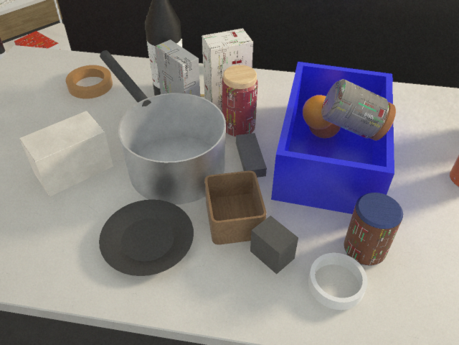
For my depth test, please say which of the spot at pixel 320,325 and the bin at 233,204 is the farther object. bin at 233,204
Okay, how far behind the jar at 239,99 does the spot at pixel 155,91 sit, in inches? 6.2
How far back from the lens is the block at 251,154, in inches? 37.0
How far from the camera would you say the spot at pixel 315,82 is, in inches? 39.9
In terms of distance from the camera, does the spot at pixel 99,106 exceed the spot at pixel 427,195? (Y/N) Y
